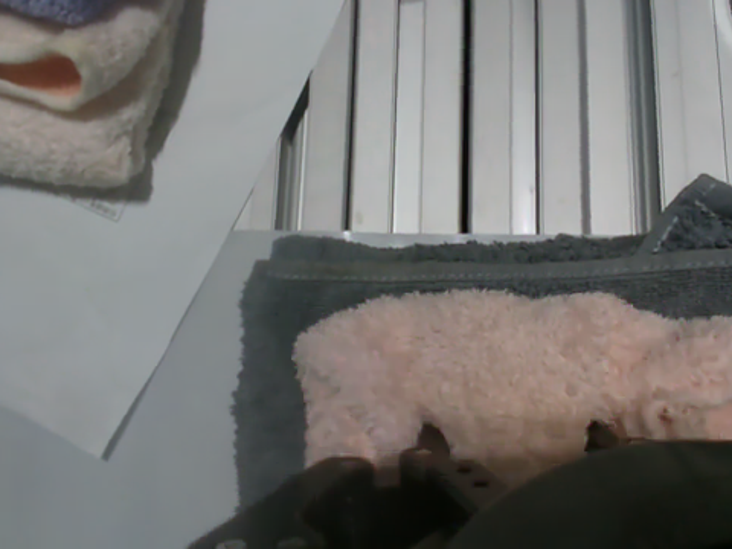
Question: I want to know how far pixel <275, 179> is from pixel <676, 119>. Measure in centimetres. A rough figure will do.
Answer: 16 centimetres

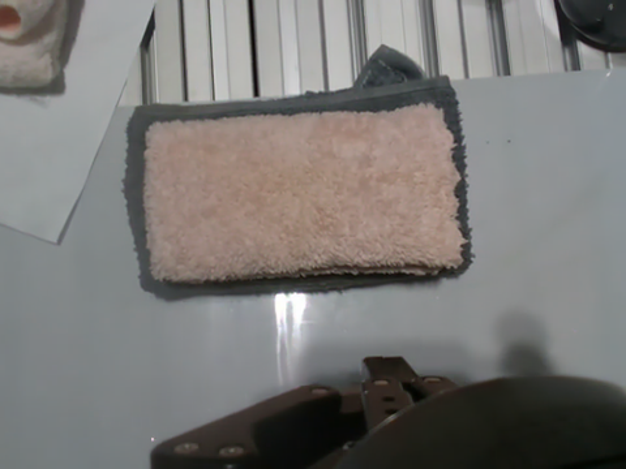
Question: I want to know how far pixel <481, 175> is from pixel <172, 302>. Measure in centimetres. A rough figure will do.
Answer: 21 centimetres

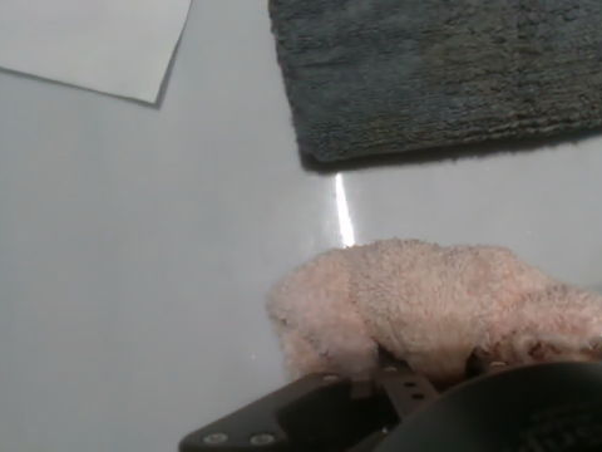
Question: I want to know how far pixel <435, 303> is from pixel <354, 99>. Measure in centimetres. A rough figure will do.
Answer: 9 centimetres

